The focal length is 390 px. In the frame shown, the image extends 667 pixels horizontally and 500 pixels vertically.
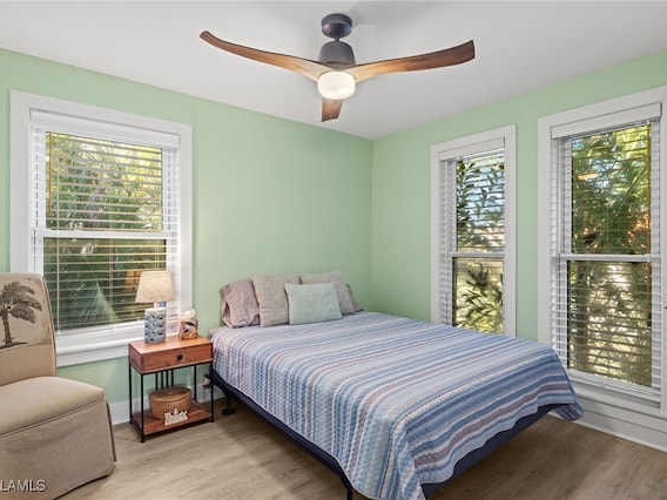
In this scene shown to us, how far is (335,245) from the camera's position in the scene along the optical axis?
4297mm

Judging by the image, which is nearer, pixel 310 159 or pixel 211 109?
pixel 211 109

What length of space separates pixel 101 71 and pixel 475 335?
3343 millimetres

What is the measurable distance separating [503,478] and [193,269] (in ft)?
8.73

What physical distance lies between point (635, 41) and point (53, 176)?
3.96 m

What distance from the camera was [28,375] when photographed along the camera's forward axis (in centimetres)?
237

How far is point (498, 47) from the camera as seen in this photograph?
2.51 meters

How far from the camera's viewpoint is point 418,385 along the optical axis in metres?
1.89

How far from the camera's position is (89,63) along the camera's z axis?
2774 millimetres

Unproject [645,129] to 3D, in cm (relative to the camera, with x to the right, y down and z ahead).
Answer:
(215, -83, 268)

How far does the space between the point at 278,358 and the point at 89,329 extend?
5.17 feet

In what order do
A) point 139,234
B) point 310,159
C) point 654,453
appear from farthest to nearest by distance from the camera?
point 310,159 > point 139,234 > point 654,453

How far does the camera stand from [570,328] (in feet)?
10.1

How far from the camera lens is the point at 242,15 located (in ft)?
7.21

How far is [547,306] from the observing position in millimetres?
3078

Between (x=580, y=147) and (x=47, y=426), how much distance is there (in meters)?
3.87

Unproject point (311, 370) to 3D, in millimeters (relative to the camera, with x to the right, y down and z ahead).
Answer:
(-117, 658, 2157)

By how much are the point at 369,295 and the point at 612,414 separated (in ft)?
8.29

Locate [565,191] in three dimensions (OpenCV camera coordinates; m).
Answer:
(1.83, -0.46, 3.08)

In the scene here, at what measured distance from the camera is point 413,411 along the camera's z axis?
1.69 meters

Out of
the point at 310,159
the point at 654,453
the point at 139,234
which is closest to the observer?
the point at 654,453

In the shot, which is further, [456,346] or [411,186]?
[411,186]

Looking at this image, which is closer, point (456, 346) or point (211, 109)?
point (456, 346)
